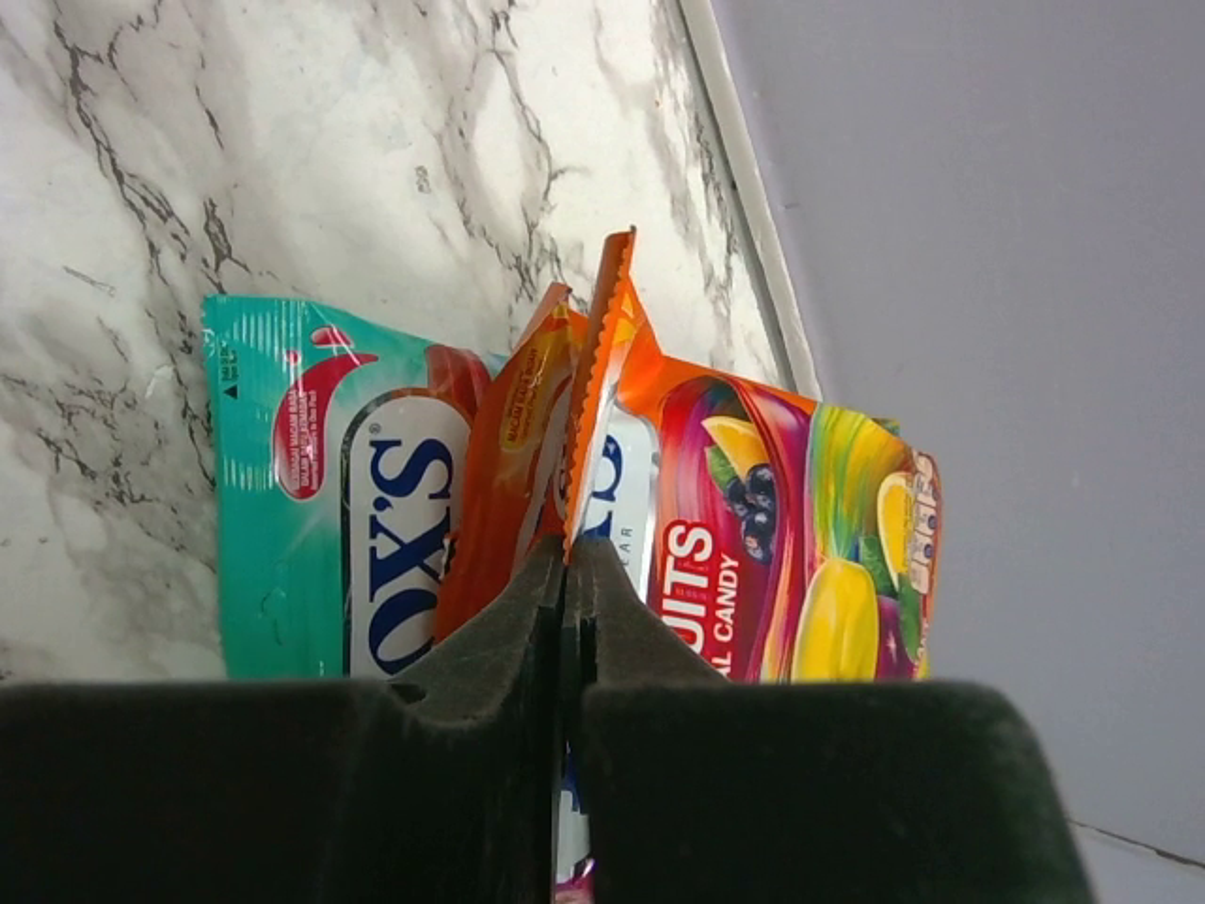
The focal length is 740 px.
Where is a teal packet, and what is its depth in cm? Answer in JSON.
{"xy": [285, 530], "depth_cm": 16.3}
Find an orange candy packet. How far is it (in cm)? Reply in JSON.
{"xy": [754, 547], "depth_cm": 18.1}
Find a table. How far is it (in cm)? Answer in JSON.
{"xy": [285, 153], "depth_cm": 18.5}
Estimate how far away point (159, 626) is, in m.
0.169
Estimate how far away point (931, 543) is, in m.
0.220
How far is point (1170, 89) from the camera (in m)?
0.238
